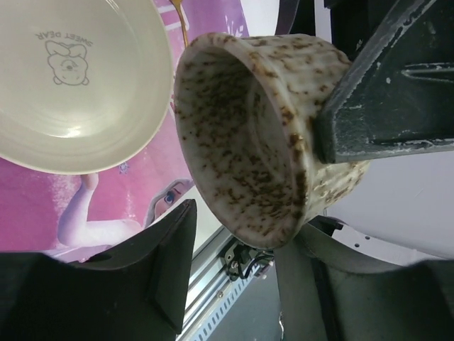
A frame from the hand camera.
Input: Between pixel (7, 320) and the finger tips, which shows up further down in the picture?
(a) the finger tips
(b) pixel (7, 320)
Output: (b) pixel (7, 320)
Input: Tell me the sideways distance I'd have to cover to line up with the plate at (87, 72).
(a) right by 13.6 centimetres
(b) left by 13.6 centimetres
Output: (b) left by 13.6 centimetres
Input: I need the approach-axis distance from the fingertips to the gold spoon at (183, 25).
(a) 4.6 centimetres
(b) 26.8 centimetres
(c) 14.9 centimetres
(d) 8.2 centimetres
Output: (b) 26.8 centimetres
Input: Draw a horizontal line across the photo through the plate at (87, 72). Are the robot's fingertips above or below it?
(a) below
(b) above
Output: (a) below
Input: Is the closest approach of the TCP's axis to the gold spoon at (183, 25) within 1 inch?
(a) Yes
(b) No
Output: (b) No
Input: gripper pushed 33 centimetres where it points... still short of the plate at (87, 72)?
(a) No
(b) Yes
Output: (a) No
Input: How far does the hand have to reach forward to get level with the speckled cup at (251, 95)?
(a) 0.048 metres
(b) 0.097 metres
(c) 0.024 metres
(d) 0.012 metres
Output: (c) 0.024 metres
